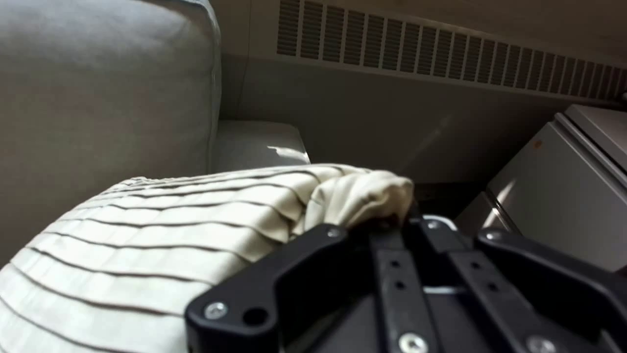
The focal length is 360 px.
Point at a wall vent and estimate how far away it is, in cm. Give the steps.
Position in the image: (392, 44)
Endpoints: (448, 78), (455, 32)
Size in pixels = sqrt((455 - 448)^2 + (78 - 32)^2) = 47 px
True size: about 11.0 cm
Depth = focal length * true size / size in pixels = 360 * 11.0 / 47 = 84.3 cm
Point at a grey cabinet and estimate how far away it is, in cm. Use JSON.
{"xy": [563, 186], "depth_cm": 95.1}
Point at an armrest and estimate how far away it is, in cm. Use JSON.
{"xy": [259, 139], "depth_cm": 75.3}
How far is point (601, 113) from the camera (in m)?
0.980
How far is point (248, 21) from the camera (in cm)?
67.8
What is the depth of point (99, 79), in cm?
39.7
